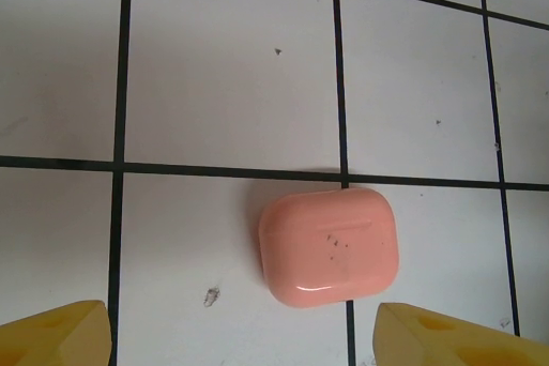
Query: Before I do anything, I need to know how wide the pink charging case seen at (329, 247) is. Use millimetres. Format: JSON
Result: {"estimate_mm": 58}
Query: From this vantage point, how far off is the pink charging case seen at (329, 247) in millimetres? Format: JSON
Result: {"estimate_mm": 162}
